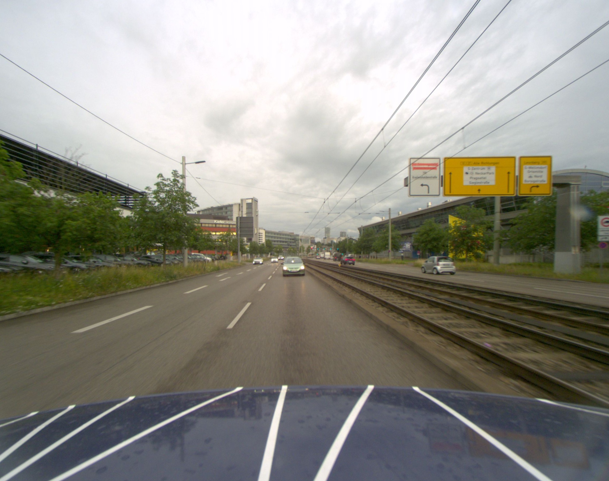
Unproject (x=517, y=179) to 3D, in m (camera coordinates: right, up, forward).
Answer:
(14.48, 4.10, 19.10)

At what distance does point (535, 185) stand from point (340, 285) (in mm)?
16216

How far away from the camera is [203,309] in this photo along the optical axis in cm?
797

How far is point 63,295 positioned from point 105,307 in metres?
1.82

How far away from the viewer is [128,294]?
1185 cm

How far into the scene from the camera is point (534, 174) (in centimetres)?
1935

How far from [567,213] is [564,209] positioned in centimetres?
53

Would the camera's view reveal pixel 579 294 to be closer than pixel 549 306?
No

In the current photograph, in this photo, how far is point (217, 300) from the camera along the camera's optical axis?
9.61 meters

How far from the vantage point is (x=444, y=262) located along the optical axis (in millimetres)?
21060

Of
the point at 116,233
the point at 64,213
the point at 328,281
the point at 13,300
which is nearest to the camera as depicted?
the point at 13,300

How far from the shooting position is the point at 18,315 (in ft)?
22.3

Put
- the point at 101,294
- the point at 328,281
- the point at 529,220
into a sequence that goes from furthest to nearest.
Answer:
1. the point at 529,220
2. the point at 328,281
3. the point at 101,294

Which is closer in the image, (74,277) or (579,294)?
(74,277)

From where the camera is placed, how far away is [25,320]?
22.3 feet

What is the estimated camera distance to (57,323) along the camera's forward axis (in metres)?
6.54

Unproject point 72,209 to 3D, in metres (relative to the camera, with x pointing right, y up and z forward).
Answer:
(-9.68, 1.30, 9.98)

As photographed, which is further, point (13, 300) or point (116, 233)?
point (116, 233)

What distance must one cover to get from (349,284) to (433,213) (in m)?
72.3

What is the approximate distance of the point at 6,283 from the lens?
875 cm

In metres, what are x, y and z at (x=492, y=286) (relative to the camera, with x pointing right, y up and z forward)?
(9.89, -2.50, 14.24)

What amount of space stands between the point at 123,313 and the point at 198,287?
6.58m

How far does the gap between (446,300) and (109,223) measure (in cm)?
1446
